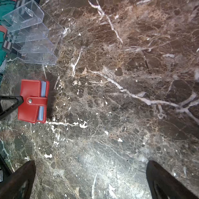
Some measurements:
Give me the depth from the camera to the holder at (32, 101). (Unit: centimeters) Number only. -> 27.5
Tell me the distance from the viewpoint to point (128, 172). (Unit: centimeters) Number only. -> 18.7
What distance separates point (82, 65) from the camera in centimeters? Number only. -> 27.4
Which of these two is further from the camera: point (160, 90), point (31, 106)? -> point (31, 106)
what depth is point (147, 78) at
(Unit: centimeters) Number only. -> 19.8
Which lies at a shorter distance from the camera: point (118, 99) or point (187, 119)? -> point (187, 119)
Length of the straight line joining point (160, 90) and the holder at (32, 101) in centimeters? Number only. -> 28.5
